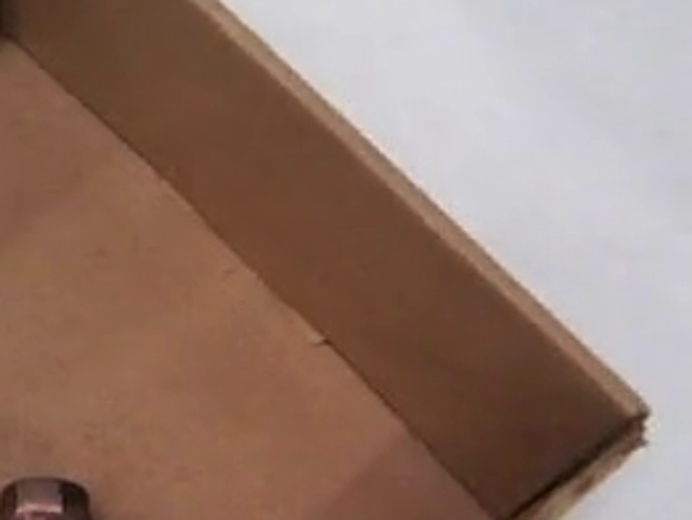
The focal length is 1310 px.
Please tell me the depth of pixel (213, 481) as seen from the camera. Use metres. Tell me briefly. Answer: Pixel (213, 481) has a depth from the camera of 0.237 m.
Please tell me the depth of pixel (303, 131) as seen from the camera. Use metres. Tell me briefly. Answer: Pixel (303, 131) has a depth from the camera of 0.227 m.
Please tell me the depth of pixel (428, 179) as seen from the camera. Use metres. Tell me briefly. Answer: Pixel (428, 179) has a depth from the camera of 0.284 m.
